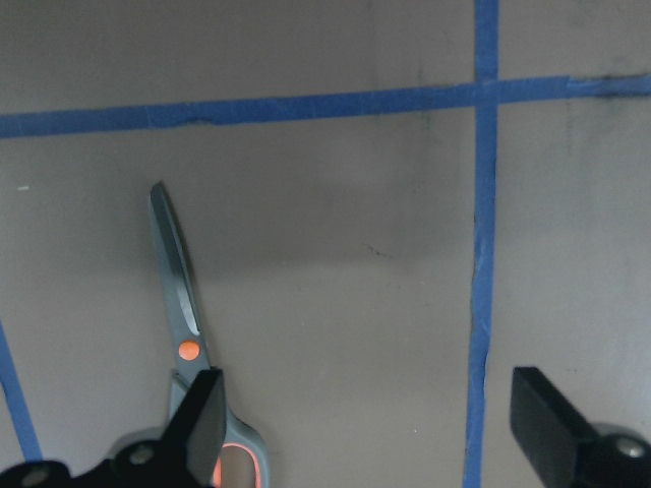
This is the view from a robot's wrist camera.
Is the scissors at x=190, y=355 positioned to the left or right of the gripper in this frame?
left

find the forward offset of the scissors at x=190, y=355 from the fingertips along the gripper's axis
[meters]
0.067

